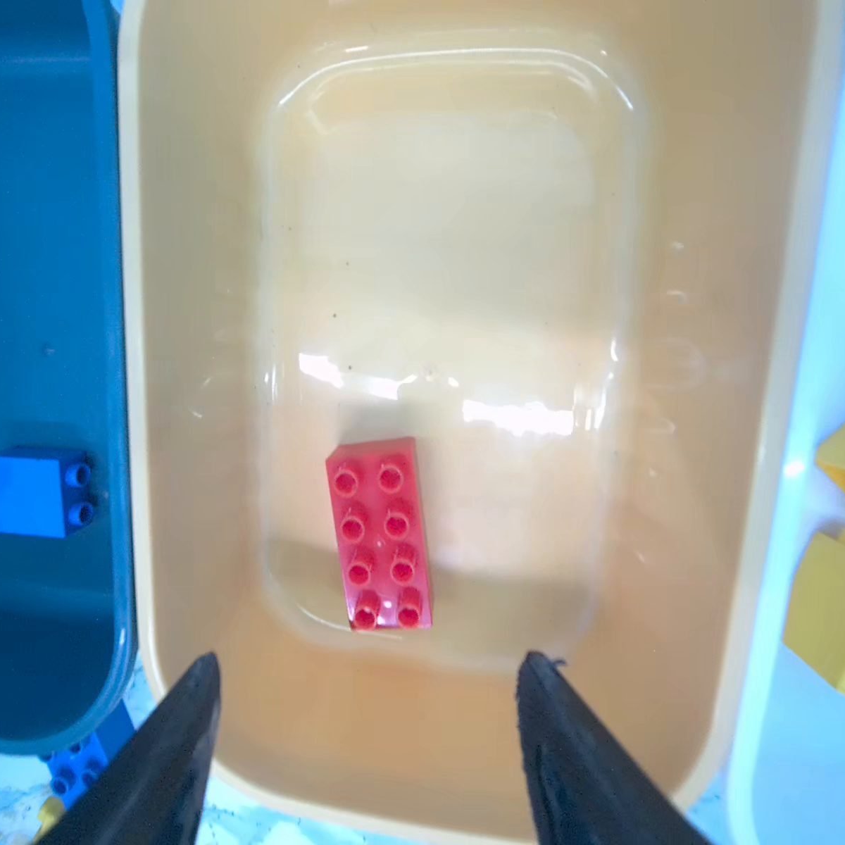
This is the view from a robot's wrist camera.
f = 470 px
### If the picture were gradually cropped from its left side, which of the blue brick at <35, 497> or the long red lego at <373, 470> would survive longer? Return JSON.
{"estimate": "the long red lego"}

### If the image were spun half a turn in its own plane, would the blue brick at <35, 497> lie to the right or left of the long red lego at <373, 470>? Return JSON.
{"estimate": "right"}

